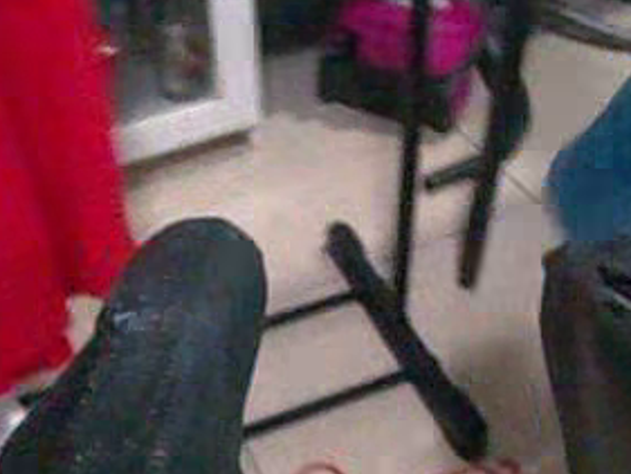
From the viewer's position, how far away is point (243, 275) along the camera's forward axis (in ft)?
0.295

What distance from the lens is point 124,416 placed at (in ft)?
0.219

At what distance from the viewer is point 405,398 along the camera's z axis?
1.058m

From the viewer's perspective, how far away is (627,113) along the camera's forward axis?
48.9 centimetres

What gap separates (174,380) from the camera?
2.78 inches

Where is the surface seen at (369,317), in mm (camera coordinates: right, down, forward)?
(67, 100, 1137)

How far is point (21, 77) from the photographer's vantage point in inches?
30.19

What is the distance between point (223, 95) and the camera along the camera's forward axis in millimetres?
1343

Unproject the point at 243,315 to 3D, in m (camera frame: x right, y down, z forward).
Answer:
(-0.007, 0.007, 0.085)

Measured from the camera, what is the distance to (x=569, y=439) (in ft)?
0.307

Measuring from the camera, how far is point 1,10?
2.355ft
